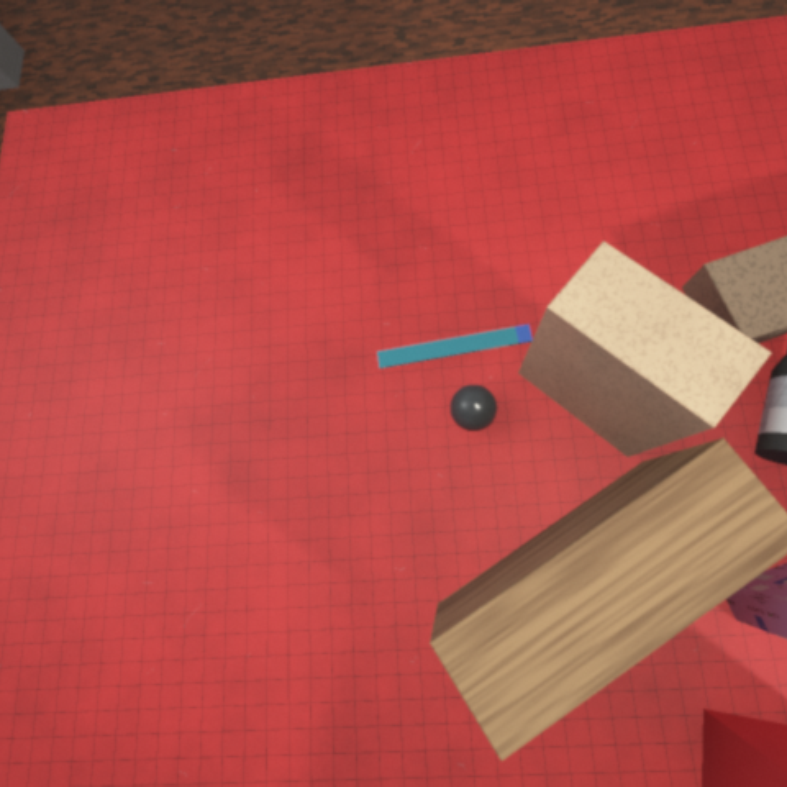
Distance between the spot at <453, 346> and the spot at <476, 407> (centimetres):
8.1
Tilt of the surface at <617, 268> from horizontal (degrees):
0
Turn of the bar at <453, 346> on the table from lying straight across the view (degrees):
9
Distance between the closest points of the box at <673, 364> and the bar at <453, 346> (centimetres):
0.9
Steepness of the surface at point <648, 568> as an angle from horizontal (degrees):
0
